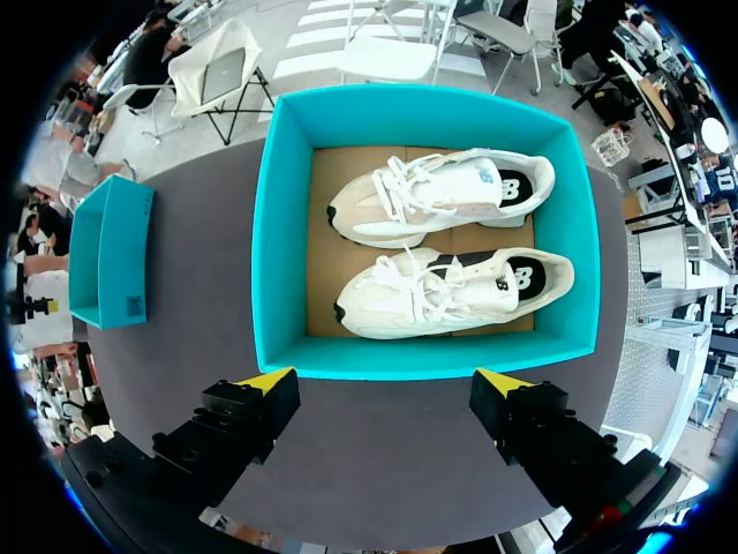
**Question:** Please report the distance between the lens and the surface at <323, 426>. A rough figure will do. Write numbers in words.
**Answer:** Thirteen inches

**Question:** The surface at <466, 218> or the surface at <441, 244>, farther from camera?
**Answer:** The surface at <441, 244>

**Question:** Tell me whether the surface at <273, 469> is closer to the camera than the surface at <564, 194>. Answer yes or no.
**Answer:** No

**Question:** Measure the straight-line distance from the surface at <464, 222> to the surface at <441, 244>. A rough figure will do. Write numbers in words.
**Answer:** Three inches

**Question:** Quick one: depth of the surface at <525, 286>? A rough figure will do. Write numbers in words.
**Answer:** Eleven inches

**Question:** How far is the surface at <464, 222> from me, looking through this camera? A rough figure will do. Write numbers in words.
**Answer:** Ten inches

